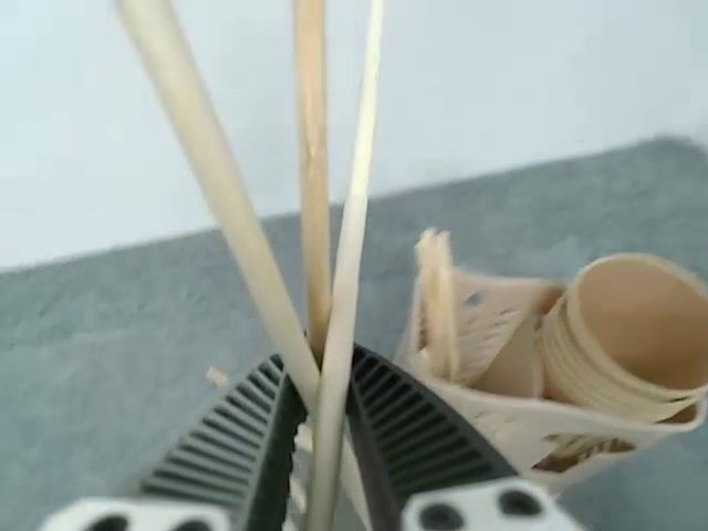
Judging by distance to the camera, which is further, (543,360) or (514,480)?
(543,360)

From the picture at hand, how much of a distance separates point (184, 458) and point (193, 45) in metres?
0.340

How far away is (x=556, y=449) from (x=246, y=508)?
0.891ft

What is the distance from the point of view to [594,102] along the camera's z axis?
55.0cm

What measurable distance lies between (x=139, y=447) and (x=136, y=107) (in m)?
0.249

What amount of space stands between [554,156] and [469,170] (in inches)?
4.70

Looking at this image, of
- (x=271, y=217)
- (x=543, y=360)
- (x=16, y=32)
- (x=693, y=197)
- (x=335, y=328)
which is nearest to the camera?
(x=335, y=328)

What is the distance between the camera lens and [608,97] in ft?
1.815

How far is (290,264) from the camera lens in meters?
0.470

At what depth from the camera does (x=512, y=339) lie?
12.44 inches

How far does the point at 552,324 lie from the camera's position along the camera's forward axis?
0.840ft

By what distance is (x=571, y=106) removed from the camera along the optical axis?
543 millimetres

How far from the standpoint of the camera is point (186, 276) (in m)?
0.450

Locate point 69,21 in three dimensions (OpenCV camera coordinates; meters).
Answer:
(-0.179, -0.155, 0.317)

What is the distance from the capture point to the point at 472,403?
25.3 cm

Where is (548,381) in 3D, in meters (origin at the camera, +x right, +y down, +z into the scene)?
(0.103, 0.060, 0.263)

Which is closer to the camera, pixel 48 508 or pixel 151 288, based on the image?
pixel 48 508

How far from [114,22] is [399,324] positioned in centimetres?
31.1

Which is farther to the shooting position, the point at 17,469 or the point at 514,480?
the point at 17,469

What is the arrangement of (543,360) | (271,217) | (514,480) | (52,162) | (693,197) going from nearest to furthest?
(514,480) → (543,360) → (52,162) → (271,217) → (693,197)

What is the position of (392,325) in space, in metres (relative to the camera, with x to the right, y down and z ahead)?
(0.036, 0.052, 0.440)

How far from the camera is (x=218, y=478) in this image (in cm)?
8.3

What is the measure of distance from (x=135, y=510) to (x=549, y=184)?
57.9cm
